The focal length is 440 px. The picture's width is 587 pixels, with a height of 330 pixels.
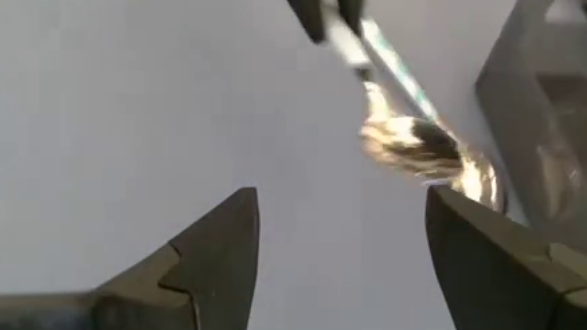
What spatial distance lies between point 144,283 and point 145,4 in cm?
31.5

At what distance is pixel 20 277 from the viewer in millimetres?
222

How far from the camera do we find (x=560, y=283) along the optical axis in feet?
0.20

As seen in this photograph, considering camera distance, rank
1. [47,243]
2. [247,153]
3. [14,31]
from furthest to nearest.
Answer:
[14,31]
[247,153]
[47,243]

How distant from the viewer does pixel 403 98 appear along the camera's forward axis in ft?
1.05

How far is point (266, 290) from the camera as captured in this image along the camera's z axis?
0.776ft

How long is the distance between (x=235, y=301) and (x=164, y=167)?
0.19m

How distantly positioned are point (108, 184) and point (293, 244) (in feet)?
0.37

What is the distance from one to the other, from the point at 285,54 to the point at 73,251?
192 mm

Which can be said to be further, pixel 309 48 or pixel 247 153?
pixel 309 48

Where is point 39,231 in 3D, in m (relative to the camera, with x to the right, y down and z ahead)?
(-0.135, 0.035, 0.235)

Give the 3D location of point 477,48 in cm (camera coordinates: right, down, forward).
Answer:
(15.3, -9.7, 35.9)

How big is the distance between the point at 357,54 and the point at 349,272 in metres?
0.12

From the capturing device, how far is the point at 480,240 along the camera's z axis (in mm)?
79

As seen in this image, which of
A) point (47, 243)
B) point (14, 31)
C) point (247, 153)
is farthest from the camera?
point (14, 31)

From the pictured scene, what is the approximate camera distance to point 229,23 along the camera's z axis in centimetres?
33.3

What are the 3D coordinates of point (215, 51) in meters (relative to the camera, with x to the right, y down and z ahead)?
(-0.057, -0.083, 0.317)

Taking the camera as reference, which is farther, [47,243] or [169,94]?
[169,94]

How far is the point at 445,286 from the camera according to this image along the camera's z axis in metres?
0.10

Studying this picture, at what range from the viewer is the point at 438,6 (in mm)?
382

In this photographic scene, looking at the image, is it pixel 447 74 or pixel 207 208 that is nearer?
pixel 207 208

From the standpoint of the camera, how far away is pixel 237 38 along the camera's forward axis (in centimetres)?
32.7

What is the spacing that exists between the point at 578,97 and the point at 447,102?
109 mm
